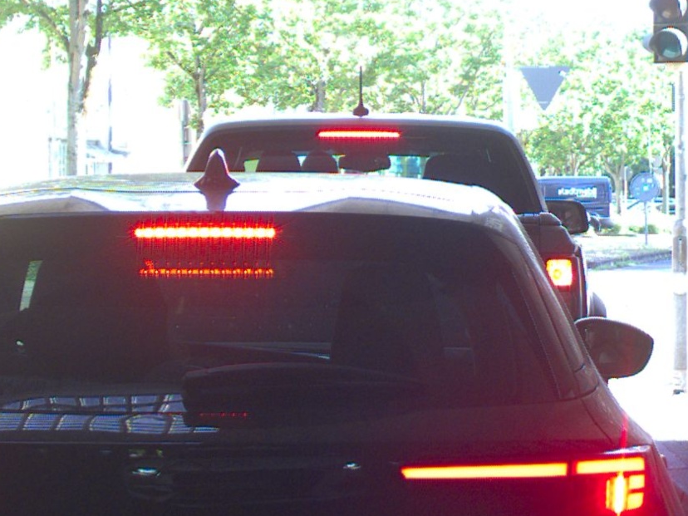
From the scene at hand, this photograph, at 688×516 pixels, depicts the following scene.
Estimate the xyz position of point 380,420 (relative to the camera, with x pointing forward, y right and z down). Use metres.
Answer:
(4.78, 0.06, 0.27)

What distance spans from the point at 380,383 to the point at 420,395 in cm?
7

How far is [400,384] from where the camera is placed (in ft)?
16.3

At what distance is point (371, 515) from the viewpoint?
15.1 ft

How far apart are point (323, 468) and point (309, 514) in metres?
0.09

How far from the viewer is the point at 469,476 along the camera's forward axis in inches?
184

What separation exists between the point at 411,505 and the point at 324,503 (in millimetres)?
140

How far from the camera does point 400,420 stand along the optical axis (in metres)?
4.76

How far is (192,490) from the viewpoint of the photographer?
15.0ft

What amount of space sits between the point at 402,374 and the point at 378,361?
6cm

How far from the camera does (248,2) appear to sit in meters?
63.1

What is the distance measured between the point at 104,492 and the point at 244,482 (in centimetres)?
24

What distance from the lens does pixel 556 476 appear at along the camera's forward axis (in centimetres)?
468

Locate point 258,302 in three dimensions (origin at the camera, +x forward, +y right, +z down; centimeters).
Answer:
(486, -15, 8)

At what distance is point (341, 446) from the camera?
4.68 meters

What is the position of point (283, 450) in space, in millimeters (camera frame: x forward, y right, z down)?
(4659, -98, 312)

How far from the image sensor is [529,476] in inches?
186
